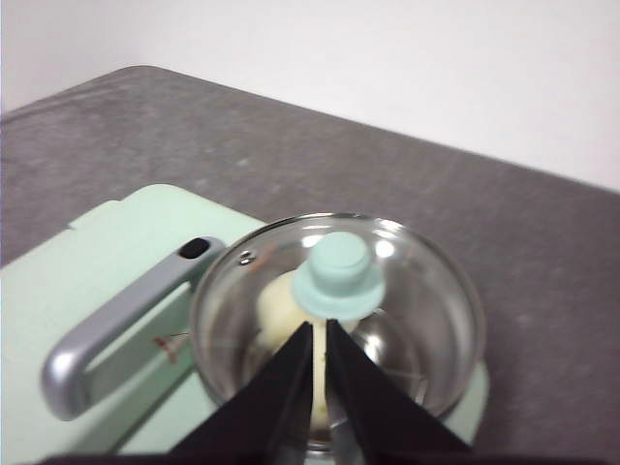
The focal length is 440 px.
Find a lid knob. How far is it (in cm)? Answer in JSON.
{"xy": [339, 285], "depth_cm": 20.8}
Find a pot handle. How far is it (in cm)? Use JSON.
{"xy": [65, 392], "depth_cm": 23.5}
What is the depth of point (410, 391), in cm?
25.8
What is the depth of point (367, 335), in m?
0.292
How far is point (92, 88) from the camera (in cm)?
81.4
